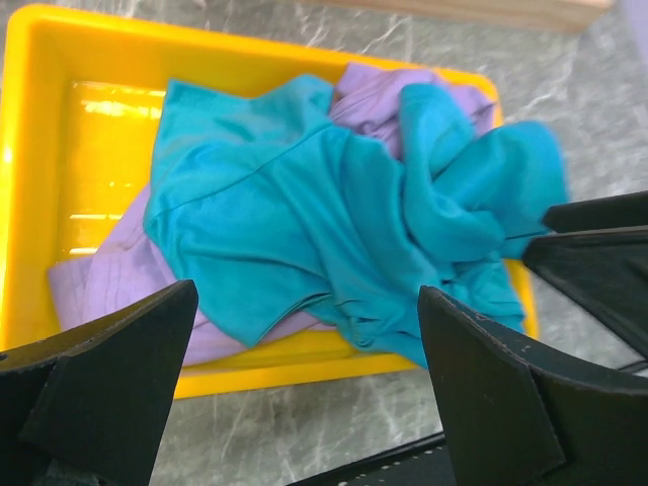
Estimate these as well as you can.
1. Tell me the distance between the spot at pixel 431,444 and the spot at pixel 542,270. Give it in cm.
24.0 cm.
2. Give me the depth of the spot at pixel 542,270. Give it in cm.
15.6 cm.
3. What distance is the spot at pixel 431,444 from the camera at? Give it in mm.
335 mm.
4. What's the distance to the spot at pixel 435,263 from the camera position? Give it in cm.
26.2 cm.
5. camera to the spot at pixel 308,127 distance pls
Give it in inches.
10.8 in.
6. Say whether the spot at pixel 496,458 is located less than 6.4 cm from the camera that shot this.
No.
